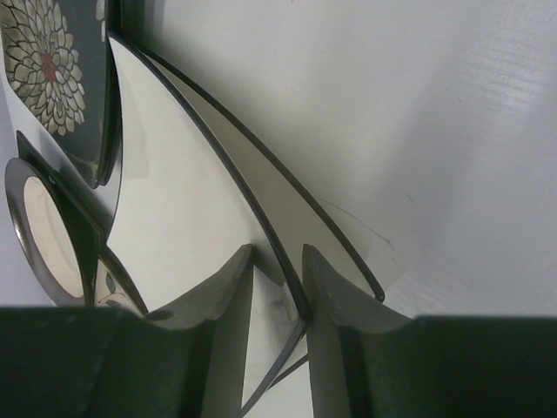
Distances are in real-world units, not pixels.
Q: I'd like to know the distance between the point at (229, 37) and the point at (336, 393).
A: Around 191 mm, point to point.
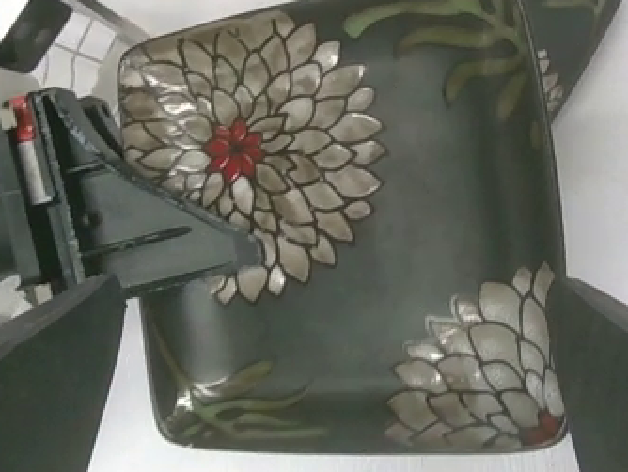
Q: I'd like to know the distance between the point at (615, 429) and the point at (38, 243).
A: Around 272 mm, point to point.
